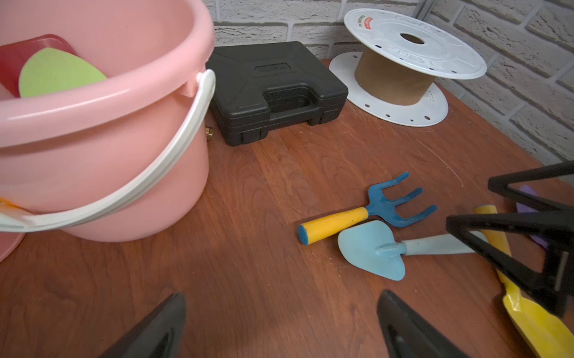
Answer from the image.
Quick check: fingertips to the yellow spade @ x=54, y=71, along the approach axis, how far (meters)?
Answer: 0.149
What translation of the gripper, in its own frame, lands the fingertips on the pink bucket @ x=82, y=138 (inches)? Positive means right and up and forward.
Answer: (-3.9, 2.5, 1.4)
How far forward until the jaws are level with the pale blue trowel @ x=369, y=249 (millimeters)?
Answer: 131
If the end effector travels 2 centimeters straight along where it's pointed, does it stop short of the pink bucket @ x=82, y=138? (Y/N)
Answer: Y.
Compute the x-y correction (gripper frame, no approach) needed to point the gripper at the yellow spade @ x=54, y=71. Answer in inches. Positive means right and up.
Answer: (-8.3, 3.6)
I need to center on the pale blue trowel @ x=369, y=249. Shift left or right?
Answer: right
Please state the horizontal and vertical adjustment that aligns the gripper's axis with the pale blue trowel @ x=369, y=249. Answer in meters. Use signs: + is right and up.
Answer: (0.111, -0.097)
